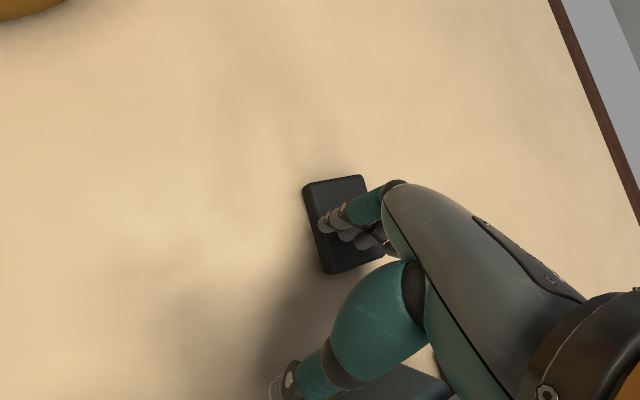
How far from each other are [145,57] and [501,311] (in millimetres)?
276

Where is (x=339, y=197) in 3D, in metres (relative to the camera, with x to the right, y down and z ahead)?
(0.017, -0.002, 0.250)

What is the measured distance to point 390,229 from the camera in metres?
0.118

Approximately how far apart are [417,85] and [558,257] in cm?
31.6

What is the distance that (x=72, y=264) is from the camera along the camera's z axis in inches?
7.04

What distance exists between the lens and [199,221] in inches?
8.50

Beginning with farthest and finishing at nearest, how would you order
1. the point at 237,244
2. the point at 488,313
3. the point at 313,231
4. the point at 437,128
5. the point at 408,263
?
1. the point at 437,128
2. the point at 313,231
3. the point at 237,244
4. the point at 408,263
5. the point at 488,313

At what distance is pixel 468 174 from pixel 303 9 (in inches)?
10.77

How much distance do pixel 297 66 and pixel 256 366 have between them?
0.877ft

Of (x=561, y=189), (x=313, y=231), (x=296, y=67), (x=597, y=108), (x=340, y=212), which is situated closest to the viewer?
(x=340, y=212)

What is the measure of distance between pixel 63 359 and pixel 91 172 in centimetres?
11.5

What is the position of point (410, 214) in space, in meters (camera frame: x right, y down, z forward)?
(0.035, 0.006, 0.111)

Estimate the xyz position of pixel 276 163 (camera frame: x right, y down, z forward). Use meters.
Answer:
(-0.038, -0.032, 0.254)

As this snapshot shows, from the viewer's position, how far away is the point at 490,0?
1.623 ft

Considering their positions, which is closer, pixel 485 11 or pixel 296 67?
pixel 296 67

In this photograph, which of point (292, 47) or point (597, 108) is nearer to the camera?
point (292, 47)

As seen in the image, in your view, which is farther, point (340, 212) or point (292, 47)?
point (292, 47)

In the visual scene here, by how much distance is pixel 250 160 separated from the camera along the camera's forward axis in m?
0.244

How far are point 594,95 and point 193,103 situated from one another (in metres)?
4.182

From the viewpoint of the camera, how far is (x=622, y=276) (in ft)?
1.564

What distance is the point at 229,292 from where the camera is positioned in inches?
8.42

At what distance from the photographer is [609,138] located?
291.9 cm

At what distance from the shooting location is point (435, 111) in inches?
14.33
